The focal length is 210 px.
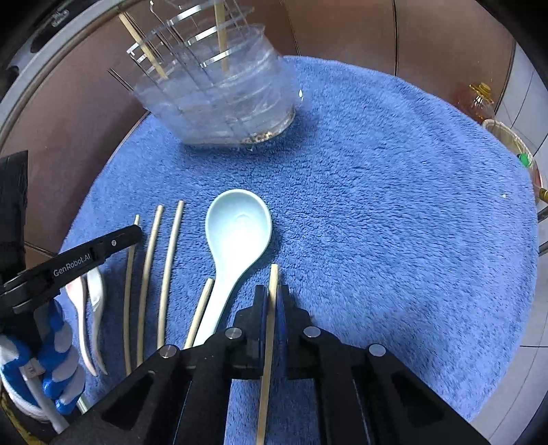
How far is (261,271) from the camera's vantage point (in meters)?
0.138

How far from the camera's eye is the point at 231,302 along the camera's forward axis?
0.449ft

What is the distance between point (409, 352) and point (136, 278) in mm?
230

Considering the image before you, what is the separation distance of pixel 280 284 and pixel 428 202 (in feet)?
0.395

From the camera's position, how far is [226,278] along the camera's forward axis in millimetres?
135

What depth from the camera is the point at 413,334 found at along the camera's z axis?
9.6 cm

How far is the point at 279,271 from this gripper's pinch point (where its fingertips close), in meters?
0.017

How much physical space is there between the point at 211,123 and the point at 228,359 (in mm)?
174

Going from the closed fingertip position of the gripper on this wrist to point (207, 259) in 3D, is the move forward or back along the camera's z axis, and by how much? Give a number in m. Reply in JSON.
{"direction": "forward", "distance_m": 0.025}

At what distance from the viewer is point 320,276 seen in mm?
126

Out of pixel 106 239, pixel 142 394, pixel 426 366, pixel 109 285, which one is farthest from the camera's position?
pixel 109 285

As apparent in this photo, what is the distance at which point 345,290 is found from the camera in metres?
0.119

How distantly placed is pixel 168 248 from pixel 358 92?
0.794 ft

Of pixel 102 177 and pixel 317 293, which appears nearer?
pixel 317 293

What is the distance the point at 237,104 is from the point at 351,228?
0.123m

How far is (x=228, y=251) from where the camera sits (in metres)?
0.138

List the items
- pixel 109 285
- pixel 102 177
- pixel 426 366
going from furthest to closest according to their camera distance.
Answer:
pixel 102 177 → pixel 109 285 → pixel 426 366

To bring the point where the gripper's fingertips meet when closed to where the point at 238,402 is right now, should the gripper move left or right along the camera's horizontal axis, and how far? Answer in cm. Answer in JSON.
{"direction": "left", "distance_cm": 2.3}

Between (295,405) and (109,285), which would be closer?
(295,405)

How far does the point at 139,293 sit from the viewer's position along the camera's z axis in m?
0.165

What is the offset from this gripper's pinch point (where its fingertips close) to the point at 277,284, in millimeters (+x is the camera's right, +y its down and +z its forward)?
(3, -7, 1)

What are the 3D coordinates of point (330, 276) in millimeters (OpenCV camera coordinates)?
(37, 24, 124)

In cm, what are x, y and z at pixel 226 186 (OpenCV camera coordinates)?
(-3.8, -4.4, 17.3)

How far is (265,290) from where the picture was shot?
120 mm

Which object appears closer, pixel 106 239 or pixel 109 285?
pixel 106 239

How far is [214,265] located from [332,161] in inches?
4.70

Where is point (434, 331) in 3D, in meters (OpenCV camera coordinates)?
(0.101, 0.058, 0.091)
